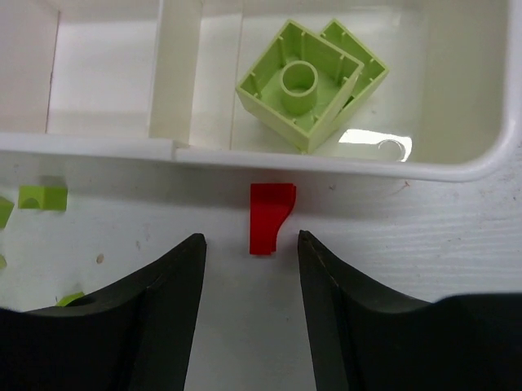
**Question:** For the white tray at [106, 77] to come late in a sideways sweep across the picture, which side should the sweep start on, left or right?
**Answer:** Right.

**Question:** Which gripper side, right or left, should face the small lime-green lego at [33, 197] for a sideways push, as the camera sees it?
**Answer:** Left.

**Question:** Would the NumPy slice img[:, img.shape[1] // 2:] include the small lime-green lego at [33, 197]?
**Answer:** No.

